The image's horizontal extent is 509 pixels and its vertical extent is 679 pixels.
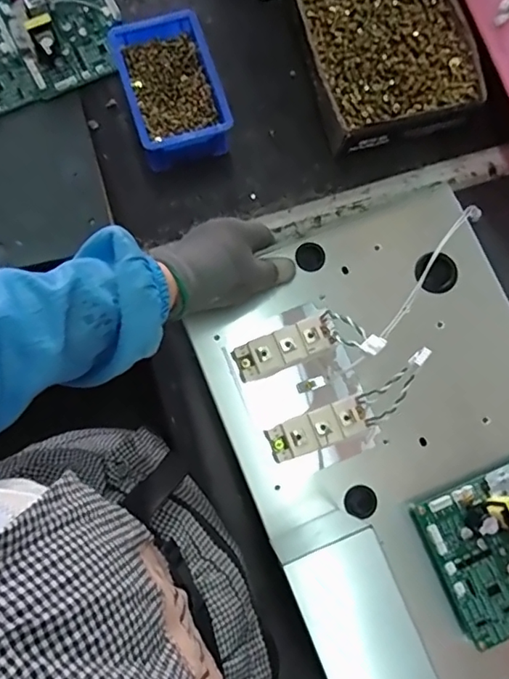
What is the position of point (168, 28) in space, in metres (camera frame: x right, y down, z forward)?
(-0.094, -0.340, 0.580)

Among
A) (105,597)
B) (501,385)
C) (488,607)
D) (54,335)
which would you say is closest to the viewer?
(105,597)

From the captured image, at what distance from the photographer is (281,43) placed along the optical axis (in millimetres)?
629

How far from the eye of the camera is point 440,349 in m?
0.52

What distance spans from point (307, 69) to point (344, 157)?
113 mm

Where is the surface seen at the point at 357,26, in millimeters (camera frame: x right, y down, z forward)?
(117, -357, 609)

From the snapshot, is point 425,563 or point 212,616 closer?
point 212,616

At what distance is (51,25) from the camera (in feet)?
1.94

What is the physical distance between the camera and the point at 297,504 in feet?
1.54

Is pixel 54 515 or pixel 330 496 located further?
pixel 330 496

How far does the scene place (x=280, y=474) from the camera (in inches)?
18.78

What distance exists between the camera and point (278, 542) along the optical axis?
0.46 m

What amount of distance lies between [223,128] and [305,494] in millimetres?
380

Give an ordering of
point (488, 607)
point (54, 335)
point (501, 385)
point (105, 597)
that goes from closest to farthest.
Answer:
point (105, 597) → point (54, 335) → point (488, 607) → point (501, 385)

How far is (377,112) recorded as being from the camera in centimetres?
60.0

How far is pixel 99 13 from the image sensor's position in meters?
0.62

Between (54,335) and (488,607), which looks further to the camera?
(488,607)

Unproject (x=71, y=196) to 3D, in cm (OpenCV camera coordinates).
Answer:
(-20.1, -15.6, 57.3)

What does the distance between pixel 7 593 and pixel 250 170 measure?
0.51 meters

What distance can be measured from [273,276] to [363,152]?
22.4cm

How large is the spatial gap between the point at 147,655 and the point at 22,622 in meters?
0.07

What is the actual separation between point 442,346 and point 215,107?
34.5cm

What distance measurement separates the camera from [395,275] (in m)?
0.52
